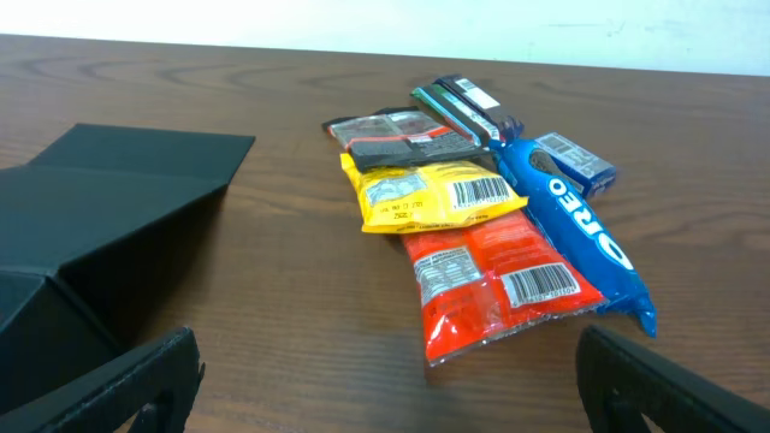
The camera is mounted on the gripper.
(1) how far is the yellow bag at pixel 439,196 away from the gripper tips
Measure in inches. Tell me briefly.
Solution: That's about 7.1 in.
